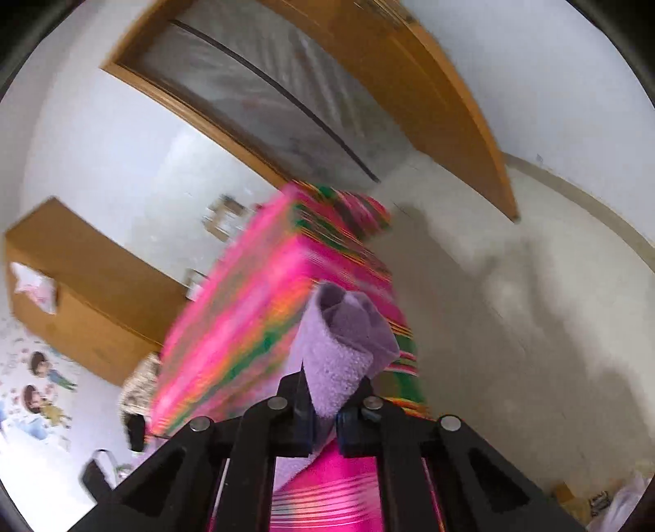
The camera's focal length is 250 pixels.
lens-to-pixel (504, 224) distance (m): 0.80
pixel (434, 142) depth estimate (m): 1.02
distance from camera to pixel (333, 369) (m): 0.08
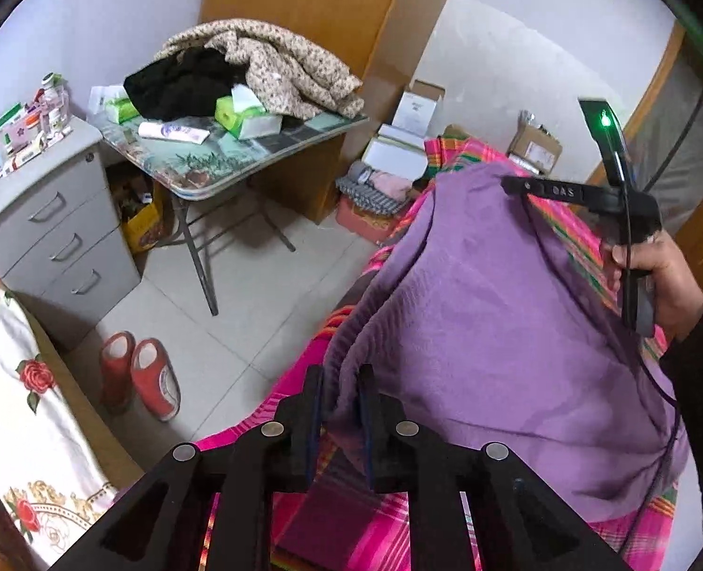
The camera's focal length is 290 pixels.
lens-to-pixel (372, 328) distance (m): 0.14
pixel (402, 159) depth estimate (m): 1.13
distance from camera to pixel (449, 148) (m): 0.55
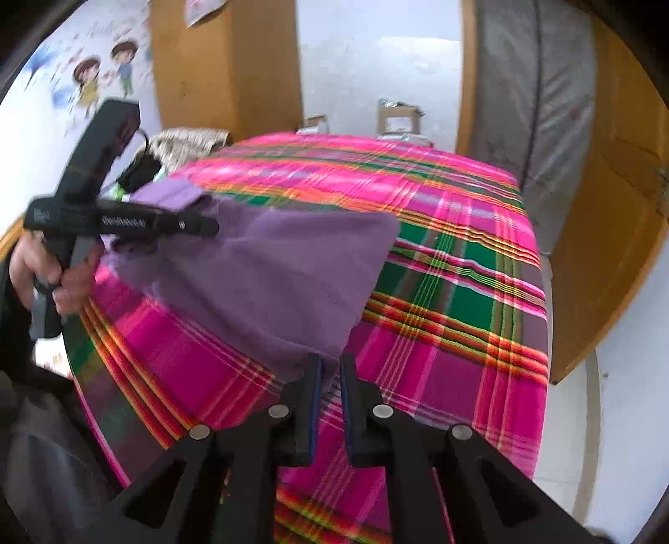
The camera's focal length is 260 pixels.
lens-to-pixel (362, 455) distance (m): 0.06
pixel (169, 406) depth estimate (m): 0.13
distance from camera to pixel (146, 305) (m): 0.19
